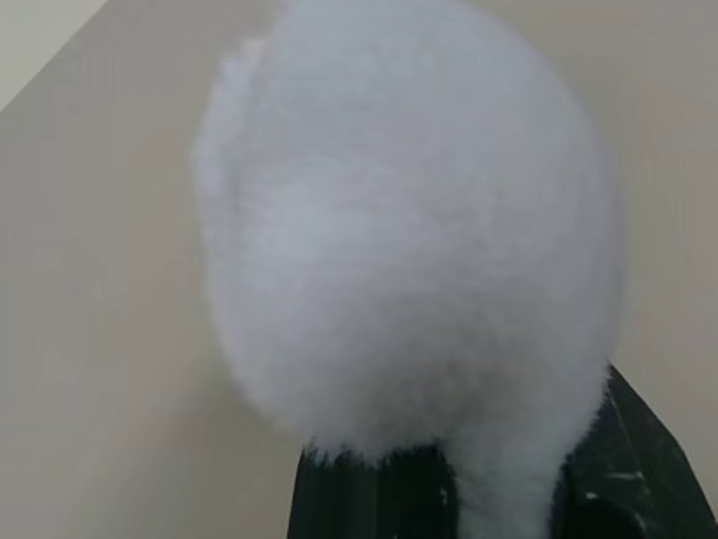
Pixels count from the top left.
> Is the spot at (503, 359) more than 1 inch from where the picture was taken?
Yes
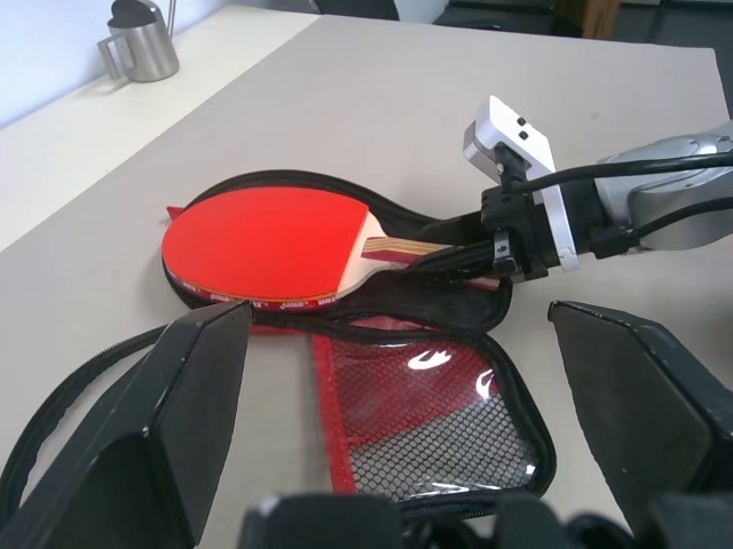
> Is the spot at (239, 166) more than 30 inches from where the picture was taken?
No
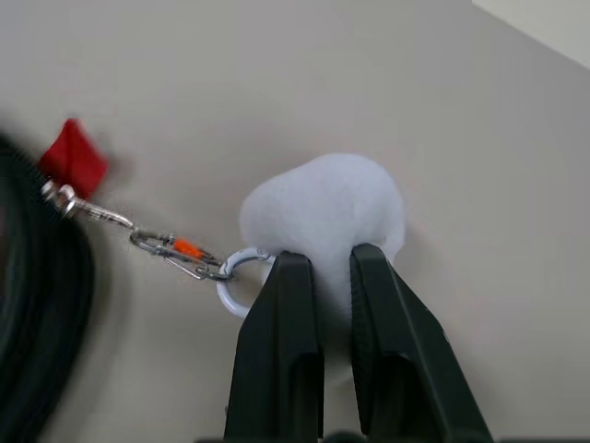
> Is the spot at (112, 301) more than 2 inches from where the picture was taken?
Yes
